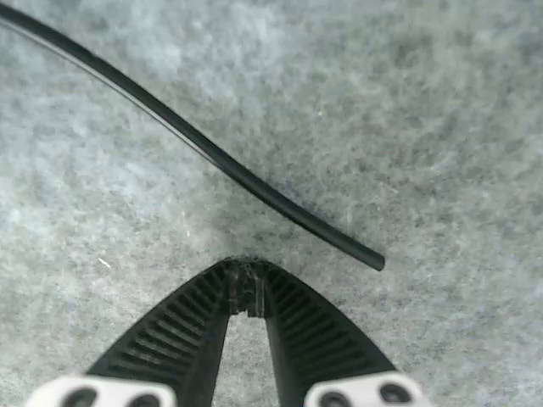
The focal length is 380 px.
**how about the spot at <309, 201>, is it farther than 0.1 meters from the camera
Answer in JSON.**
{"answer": true}

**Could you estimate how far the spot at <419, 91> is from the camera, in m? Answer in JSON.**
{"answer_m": 0.115}

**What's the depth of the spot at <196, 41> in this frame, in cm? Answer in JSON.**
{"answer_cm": 11.0}

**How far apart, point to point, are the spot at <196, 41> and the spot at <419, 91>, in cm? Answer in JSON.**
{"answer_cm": 6.7}

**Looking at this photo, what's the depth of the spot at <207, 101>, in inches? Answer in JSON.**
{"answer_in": 4.6}

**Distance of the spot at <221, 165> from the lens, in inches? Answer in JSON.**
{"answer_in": 5.0}

